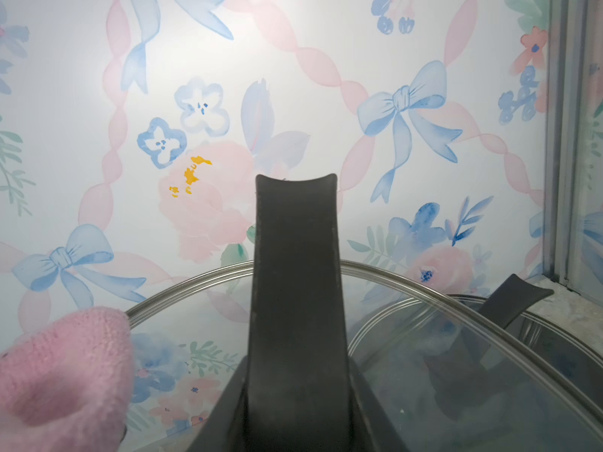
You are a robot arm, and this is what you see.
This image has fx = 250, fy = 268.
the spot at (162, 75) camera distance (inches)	13.6
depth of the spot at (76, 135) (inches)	13.7
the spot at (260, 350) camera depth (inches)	3.2
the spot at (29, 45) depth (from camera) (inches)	12.3
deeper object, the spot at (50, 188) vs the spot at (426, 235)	spot at (426, 235)
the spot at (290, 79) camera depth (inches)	14.6
